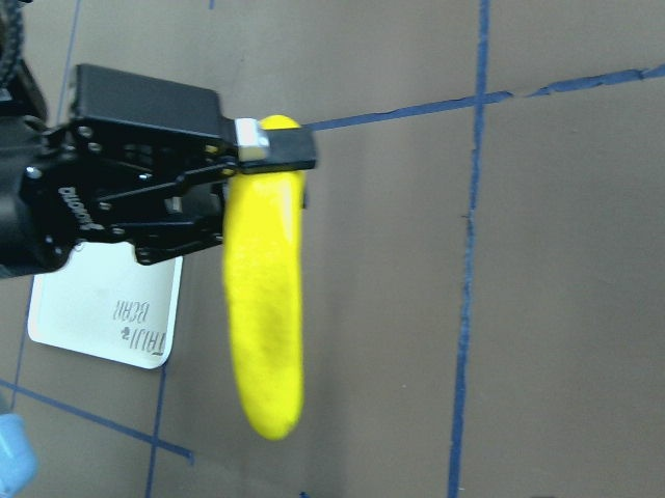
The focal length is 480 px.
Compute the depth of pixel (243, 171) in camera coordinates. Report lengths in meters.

Looks like 0.253m.

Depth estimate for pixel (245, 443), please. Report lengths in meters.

Somewhere near 0.546m.

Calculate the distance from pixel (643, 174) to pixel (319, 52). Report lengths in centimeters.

roughly 36.7cm

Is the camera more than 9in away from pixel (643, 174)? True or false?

true

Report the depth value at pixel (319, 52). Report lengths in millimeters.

Maybe 566mm.

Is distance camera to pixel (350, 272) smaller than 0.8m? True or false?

true

